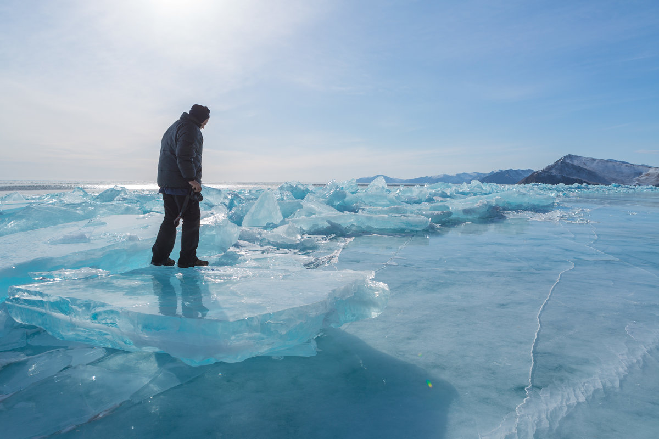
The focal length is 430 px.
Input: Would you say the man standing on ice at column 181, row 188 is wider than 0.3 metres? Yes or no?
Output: Yes
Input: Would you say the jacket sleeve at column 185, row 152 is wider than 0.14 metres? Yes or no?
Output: Yes
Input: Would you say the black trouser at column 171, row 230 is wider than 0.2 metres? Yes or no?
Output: Yes
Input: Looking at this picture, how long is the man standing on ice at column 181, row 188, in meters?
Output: 1.82 metres
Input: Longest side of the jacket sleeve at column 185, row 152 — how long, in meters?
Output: 0.59 metres
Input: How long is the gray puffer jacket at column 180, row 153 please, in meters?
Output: 0.82 metres
